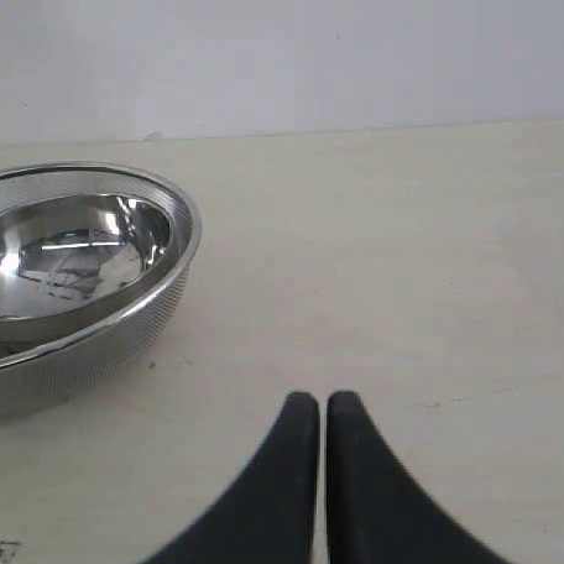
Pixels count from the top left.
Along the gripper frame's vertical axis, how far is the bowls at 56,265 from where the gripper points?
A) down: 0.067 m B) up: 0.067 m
A
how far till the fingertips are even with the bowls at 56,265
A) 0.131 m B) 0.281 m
B
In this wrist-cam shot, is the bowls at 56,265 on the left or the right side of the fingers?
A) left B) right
A
